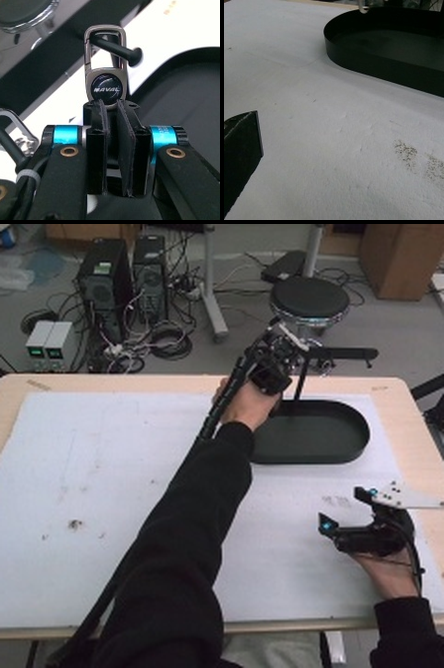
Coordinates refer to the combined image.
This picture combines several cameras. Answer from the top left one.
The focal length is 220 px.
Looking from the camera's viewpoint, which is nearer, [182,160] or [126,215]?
[182,160]

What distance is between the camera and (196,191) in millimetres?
57

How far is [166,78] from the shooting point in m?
0.311

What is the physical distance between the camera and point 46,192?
53 mm

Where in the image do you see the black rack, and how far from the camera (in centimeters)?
[42,73], 11.1 centimeters

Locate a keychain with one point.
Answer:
(105, 63)

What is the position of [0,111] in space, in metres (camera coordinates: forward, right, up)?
(0.099, -0.053, -0.001)

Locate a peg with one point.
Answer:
(121, 49)

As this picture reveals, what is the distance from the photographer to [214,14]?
1.262 feet

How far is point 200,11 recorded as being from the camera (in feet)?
1.296

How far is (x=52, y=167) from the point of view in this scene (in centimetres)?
6.3

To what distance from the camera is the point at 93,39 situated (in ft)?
0.335

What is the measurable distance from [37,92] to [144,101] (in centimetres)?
20.5

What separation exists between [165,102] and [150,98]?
0.79 inches

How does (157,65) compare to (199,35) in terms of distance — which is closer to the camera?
(157,65)

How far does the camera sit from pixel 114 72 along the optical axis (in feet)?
0.307

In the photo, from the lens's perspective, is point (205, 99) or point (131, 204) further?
point (205, 99)

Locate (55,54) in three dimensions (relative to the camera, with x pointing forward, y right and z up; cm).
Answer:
(11.3, -2.9, 3.0)

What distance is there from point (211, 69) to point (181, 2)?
187 millimetres

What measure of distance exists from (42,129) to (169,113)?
192mm
